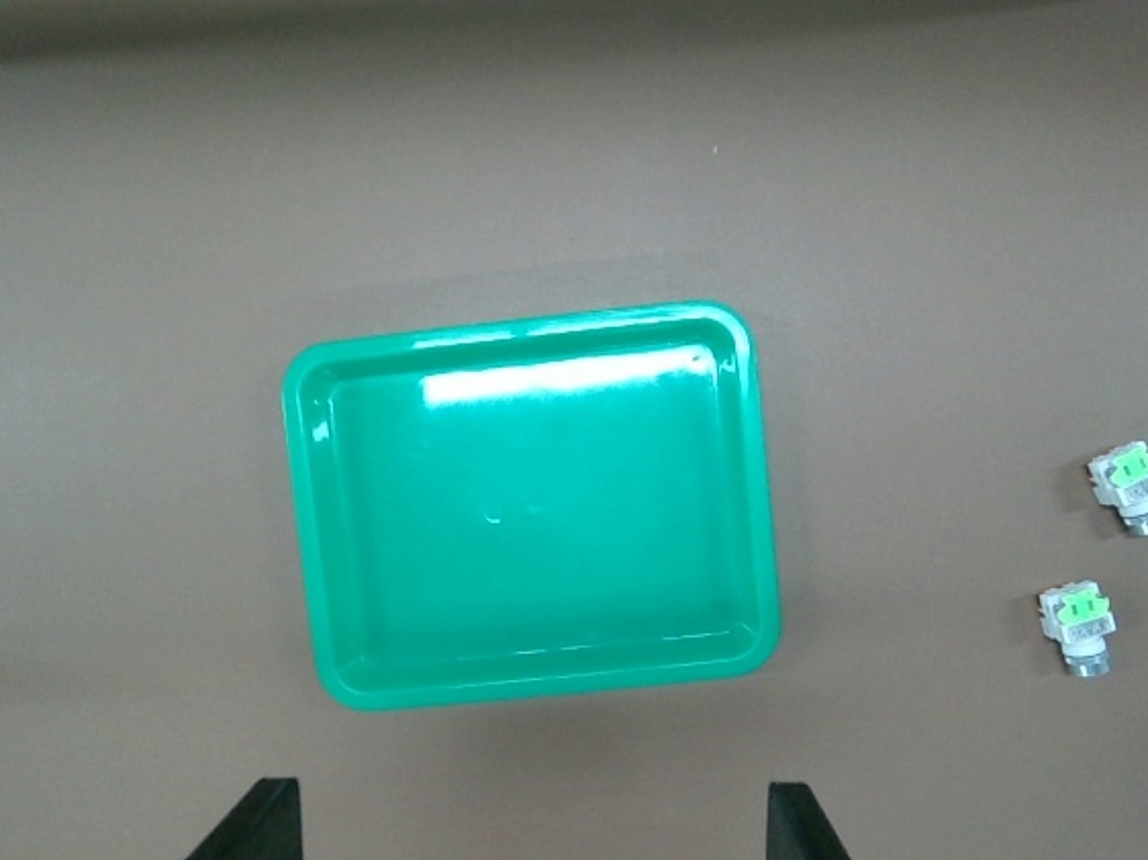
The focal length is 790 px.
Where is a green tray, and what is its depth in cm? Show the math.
Position in the image: (532, 501)
Edge pixels: (301, 532), (766, 483)
Apparent span = √((766 − 301)² + (532 − 483)²) = 468 px
True span ≈ 32.9 cm
Distance from the camera = focal length × true span ÷ apparent span = 790 × 32.9 ÷ 468 = 55.5 cm
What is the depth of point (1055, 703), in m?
0.583
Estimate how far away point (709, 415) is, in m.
0.576
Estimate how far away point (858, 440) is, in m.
0.576
